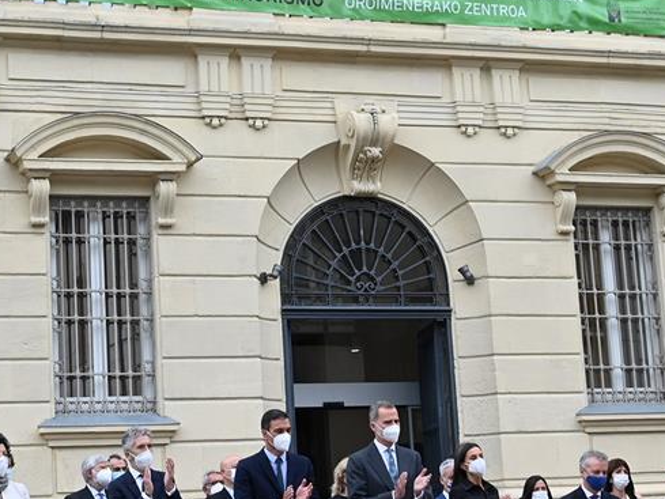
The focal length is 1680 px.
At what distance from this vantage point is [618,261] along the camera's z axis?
789 inches

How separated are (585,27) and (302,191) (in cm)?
399

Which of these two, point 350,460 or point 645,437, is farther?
point 645,437

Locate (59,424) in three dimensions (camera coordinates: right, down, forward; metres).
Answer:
(-2.78, 1.79, 17.07)

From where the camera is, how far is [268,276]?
1842 centimetres

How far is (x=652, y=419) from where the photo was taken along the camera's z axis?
1930 cm

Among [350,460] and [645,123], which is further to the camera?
[645,123]

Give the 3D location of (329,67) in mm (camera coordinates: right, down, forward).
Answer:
(-32, -2045, 18904)

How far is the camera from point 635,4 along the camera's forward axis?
2022 cm

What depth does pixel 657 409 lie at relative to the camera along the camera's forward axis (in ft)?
63.6

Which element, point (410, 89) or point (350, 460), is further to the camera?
point (410, 89)

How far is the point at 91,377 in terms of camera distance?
17.6m

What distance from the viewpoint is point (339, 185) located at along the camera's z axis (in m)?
19.0

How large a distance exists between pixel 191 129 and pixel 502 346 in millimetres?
4246

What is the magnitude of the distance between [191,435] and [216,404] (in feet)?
1.44

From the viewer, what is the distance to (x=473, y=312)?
19.2 metres

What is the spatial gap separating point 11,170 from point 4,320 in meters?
1.57

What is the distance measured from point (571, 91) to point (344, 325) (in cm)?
382

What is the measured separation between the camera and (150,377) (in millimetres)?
17819

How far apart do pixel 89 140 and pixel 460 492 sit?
6988 mm

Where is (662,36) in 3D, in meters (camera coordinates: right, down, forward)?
(3.93, -2.55, 20.30)
